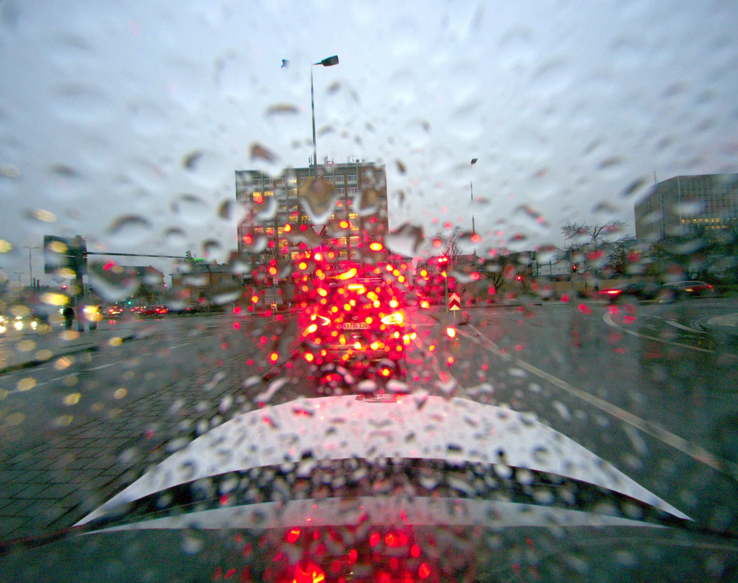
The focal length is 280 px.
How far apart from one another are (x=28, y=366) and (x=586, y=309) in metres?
21.7

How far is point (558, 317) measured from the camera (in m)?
12.9

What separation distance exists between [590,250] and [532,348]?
46.1 metres

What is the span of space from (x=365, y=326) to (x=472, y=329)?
862cm

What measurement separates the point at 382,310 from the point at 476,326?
8487 millimetres

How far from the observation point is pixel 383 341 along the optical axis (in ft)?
15.8

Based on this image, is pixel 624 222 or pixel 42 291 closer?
pixel 624 222

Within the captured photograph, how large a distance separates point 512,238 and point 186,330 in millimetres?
59482

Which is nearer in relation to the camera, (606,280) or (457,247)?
(457,247)

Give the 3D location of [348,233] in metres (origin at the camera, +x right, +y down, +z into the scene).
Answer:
(-1.22, -2.61, 12.92)

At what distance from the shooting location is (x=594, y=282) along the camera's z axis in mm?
54309

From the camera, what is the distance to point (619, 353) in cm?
620

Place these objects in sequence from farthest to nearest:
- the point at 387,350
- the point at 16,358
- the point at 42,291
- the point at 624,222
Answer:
the point at 42,291 → the point at 624,222 → the point at 16,358 → the point at 387,350

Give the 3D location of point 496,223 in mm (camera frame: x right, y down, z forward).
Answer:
(5206, -2804, 11741)

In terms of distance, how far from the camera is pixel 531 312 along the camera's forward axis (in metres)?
15.2

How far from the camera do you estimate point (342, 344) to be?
4.77 meters

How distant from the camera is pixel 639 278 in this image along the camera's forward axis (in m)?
54.5

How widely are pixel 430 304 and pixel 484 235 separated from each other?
3763 mm

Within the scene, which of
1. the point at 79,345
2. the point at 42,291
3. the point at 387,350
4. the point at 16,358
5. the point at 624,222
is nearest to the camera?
the point at 387,350

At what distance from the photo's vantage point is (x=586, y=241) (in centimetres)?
4492

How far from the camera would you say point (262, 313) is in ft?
93.4

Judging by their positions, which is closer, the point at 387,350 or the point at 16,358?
the point at 387,350

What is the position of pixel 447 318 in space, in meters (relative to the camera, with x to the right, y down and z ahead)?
(3.32, 1.29, 12.46)
